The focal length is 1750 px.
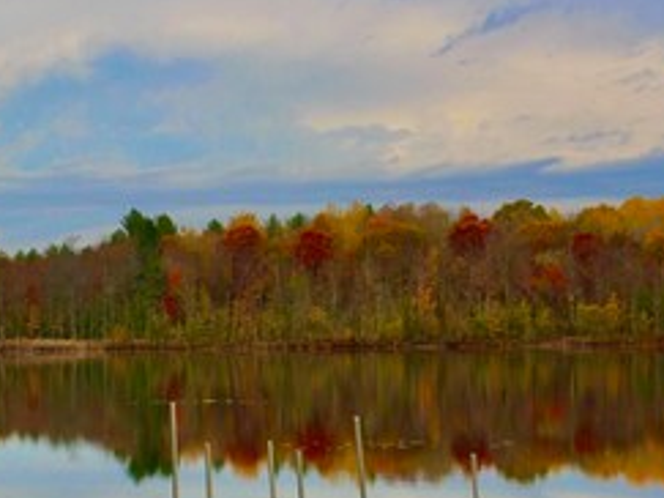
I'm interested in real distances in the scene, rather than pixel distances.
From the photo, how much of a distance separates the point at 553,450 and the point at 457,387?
24.7m

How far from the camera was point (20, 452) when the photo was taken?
1534 inches

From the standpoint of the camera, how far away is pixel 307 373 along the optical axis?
74.8m

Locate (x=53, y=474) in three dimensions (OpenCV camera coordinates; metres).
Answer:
(-5.48, 4.44, 34.11)

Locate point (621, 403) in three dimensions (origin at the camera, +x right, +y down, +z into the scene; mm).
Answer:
(8600, 4622, 52959)

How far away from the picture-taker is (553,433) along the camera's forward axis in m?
42.0

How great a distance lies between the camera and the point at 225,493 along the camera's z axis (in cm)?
2962

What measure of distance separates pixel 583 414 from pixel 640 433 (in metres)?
6.29

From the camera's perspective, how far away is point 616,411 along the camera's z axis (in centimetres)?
4932

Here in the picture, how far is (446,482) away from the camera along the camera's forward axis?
104 ft

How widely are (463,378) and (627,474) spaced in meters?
35.2

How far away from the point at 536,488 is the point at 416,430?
39.6ft

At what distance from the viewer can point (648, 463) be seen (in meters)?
35.2

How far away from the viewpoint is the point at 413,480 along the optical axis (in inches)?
1258

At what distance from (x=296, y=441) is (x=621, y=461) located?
735 cm

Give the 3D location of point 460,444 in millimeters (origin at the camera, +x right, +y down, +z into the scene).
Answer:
(2836, 4322, 38926)

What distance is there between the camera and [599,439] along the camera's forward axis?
40.4m
